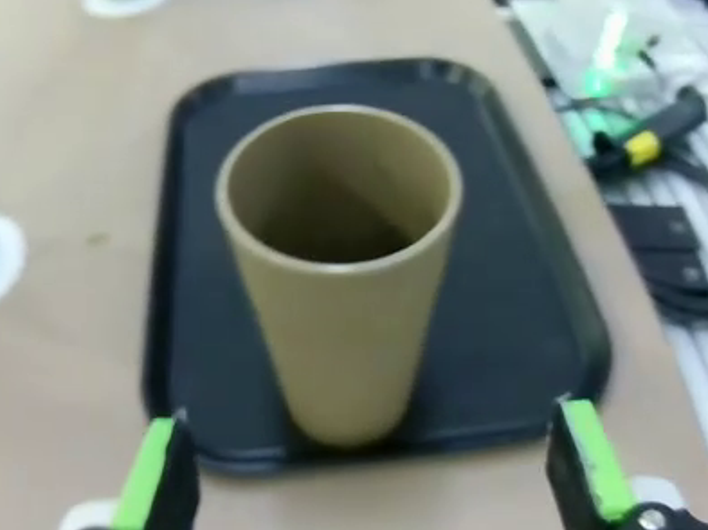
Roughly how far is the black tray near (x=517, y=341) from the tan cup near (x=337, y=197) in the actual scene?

15.5 cm

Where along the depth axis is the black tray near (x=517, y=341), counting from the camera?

36.2 cm

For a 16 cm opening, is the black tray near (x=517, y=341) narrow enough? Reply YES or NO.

NO

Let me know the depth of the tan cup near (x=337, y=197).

28.4 cm

